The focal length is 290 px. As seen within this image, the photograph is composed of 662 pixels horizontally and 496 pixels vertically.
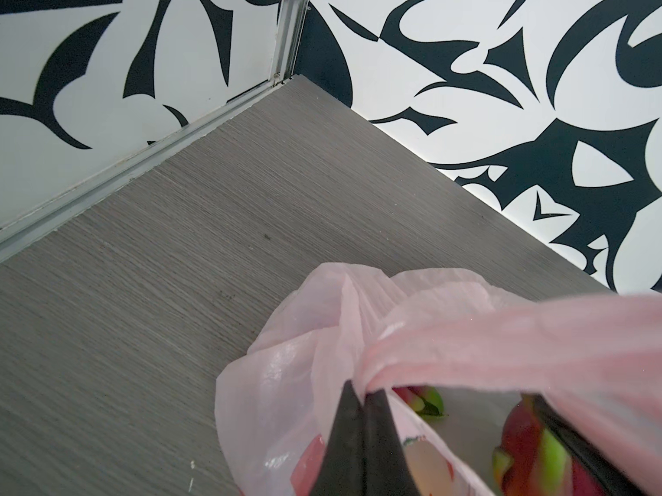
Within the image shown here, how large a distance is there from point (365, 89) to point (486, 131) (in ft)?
0.804

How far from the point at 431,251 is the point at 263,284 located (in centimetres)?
25.4

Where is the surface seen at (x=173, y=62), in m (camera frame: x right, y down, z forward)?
(-0.201, -0.224, 0.385)

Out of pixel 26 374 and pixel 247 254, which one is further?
pixel 247 254

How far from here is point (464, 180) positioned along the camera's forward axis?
58.3 cm

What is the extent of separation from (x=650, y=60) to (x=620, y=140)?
0.113 metres

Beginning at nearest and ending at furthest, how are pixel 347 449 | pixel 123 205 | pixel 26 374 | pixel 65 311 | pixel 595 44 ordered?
pixel 347 449 → pixel 26 374 → pixel 65 311 → pixel 123 205 → pixel 595 44

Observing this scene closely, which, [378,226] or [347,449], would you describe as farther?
[378,226]

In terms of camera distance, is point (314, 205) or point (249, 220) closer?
point (249, 220)

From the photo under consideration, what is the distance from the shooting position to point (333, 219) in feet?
1.323

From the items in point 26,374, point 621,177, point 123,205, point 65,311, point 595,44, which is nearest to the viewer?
point 26,374

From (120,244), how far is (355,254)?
9.82 inches

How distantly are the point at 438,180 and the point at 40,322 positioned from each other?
1.796 feet

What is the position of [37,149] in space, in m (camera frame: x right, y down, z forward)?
(-0.287, -0.092, 0.314)

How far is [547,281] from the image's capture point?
494 mm

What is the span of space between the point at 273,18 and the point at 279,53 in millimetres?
58

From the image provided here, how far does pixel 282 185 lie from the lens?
1.327ft

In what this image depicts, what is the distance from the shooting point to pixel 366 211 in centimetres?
43.3

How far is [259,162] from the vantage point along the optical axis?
1.346 feet

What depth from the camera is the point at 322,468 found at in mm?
64

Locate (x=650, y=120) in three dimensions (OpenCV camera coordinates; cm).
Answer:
(50.1, -18.7, 39.6)

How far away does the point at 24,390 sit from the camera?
23.2 centimetres

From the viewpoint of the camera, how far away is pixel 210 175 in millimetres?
374
